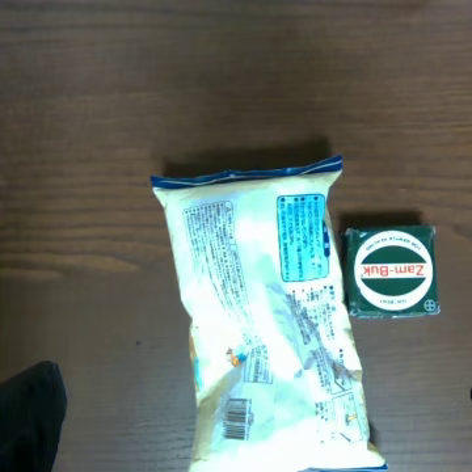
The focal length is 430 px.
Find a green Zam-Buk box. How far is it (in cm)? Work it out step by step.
Pixel: (391, 268)
Edges: (345, 275), (434, 270)
Size in the image = sqrt((434 - 345)**2 + (275 - 270)**2) = 89 px
Real size ~ 6.2 cm
Depth = focal length * real size / size in the image = 430 * 6.2 / 89 = 30.0 cm
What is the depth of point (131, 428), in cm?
31.0
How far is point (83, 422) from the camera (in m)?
0.310
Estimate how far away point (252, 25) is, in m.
0.343
